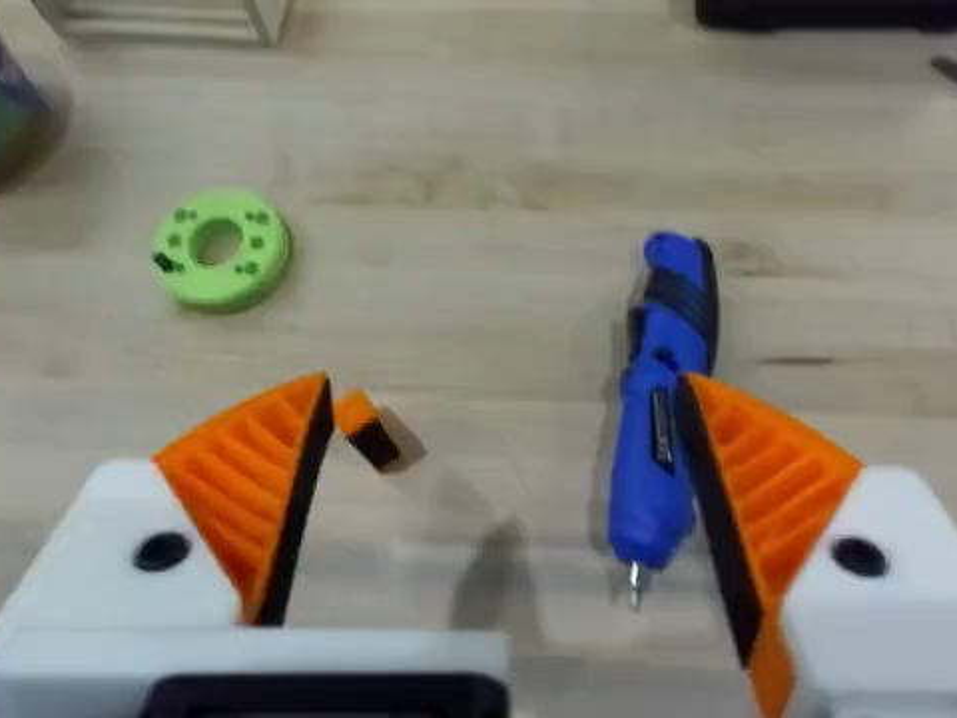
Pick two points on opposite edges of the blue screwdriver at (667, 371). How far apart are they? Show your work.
Actual size ≈ 22.7 cm
Edge pixels: (638, 609), (684, 235)
Size in pixels = √((684 - 638)² + (609 - 235)²) = 377 px
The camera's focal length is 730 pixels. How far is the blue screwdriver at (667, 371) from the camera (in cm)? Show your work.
Depth = focal length × actual size / size in pixels = 730 × 22.7 / 377 = 44.0 cm
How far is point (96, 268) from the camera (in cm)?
51.3
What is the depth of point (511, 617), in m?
0.42
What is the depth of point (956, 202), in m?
0.50
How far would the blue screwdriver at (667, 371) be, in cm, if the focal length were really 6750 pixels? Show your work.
Depth = focal length × actual size / size in pixels = 6750 × 22.7 / 377 = 406.4 cm
